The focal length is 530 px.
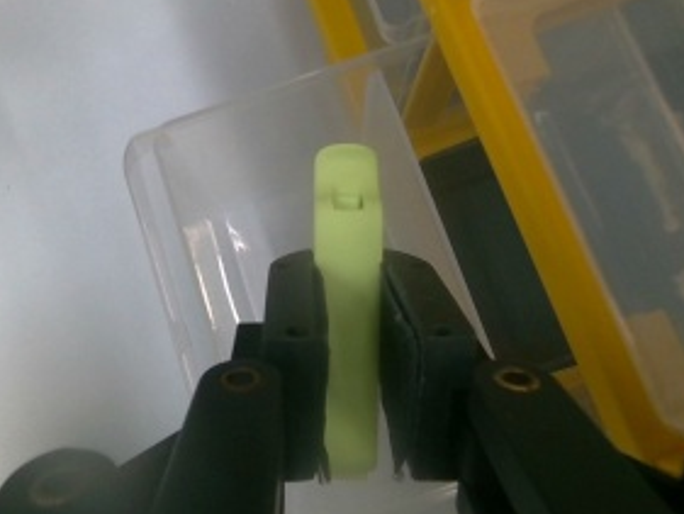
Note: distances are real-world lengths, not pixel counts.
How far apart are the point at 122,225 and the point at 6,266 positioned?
0.059 meters

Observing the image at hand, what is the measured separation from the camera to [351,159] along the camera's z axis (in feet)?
0.286

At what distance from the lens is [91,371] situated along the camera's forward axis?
23.3 cm

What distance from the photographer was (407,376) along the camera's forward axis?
0.254 feet

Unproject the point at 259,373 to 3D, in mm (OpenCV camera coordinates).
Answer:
(-11, 15, 67)

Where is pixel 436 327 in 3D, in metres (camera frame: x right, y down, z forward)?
(0.013, 0.010, 0.075)

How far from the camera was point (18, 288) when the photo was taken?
9.35 inches

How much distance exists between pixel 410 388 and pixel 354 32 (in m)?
0.202

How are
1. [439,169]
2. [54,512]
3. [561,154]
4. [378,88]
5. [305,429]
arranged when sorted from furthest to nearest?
[439,169] → [378,88] → [561,154] → [305,429] → [54,512]

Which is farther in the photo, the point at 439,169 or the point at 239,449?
the point at 439,169

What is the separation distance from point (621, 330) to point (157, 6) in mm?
257

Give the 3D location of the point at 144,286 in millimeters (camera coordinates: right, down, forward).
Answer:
(-92, 14, 240)

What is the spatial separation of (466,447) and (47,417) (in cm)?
22.2

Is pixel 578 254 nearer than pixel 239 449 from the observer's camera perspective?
No

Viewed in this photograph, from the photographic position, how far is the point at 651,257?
11.7 cm

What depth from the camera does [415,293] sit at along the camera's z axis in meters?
0.083

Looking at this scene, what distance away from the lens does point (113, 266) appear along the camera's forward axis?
9.50 inches

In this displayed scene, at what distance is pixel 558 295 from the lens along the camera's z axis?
133 millimetres

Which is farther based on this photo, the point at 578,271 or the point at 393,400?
the point at 578,271

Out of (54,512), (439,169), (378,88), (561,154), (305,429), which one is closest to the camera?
(54,512)

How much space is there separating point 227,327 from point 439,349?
0.179 metres

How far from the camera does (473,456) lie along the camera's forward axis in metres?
0.071

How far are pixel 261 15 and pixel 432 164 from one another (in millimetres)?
119
